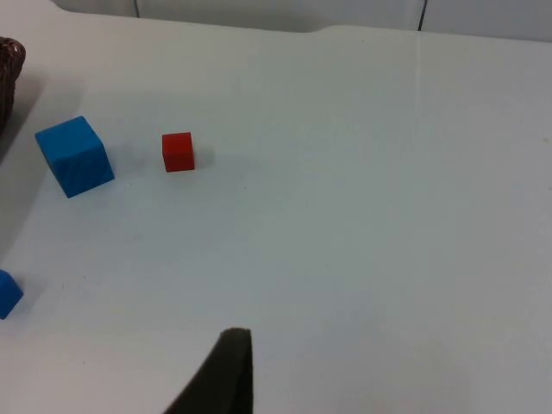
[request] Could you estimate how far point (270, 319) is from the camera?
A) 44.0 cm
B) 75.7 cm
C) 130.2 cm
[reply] A)
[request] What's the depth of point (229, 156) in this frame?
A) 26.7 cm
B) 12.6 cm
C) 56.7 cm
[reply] C)
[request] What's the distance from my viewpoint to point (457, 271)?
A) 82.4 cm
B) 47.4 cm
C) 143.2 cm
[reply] B)
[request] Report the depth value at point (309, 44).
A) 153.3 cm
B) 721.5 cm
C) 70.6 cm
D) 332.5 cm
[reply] C)
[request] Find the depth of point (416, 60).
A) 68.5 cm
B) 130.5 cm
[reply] A)
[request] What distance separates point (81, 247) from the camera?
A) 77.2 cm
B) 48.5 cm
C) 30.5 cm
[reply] B)
